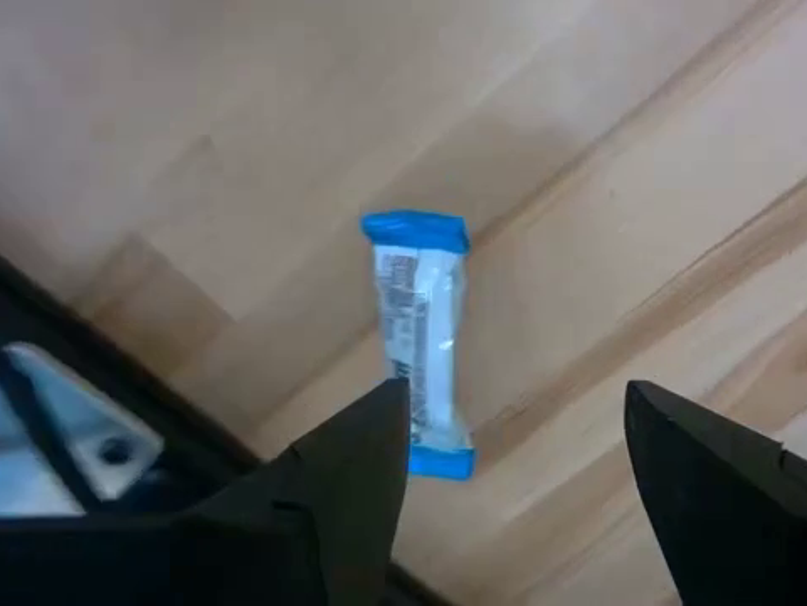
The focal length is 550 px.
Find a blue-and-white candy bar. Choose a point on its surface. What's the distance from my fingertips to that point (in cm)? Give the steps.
Where the fingertips would meet: pixel (521, 404), depth ≈ 11.0 cm
Blue-and-white candy bar: pixel (419, 345), depth ≈ 16.4 cm
Forward = object depth - fingertip depth = 16.4 - 11.0 = 5.4 cm
Right of the fingertips ≈ -2.5 cm
Down from the fingertips ≈ -0.8 cm
Straight-line distance = sqrt(forward^2 + right^2 + down^2) = sqrt(5.4^2 + (-2.5)^2 + (-0.8)^2) = 6.0 cm
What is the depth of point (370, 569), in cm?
7.9
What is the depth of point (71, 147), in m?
0.153
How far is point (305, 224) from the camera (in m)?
0.169
